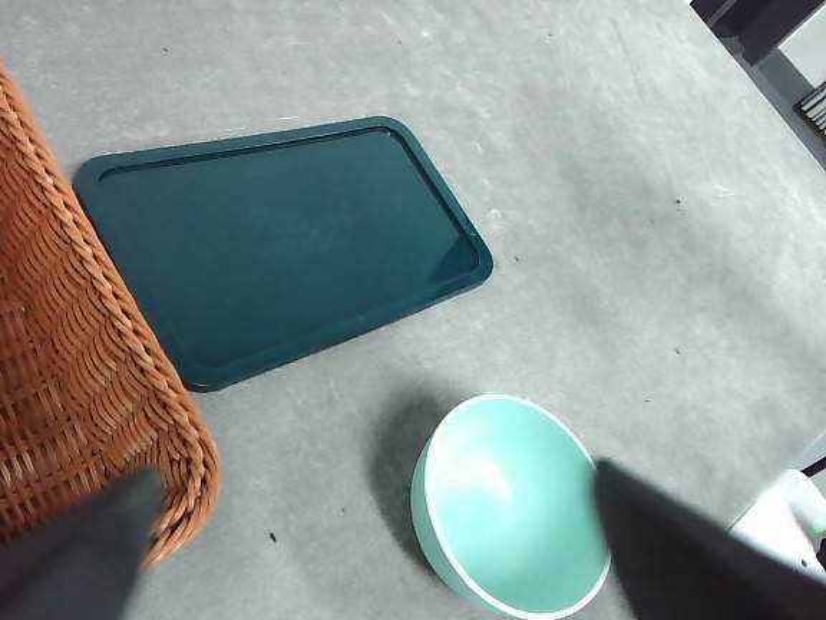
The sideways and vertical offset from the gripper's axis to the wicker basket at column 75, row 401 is 0.15 m to the left and 0.08 m down.
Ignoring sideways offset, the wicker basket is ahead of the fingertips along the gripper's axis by 0.18 m.
